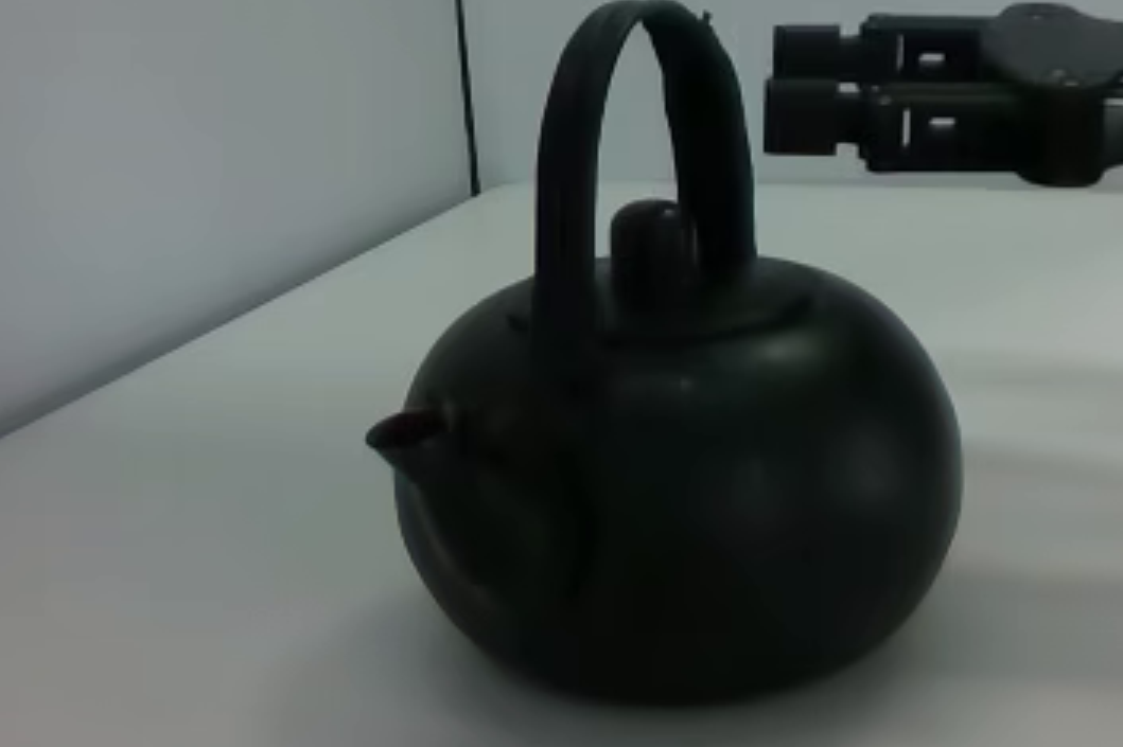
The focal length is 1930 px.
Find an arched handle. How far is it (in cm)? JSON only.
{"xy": [704, 103], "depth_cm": 48.2}
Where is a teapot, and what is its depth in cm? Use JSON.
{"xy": [676, 459], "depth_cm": 41.3}
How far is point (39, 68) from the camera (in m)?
0.719
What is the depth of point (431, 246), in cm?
90.2
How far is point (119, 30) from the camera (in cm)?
75.7
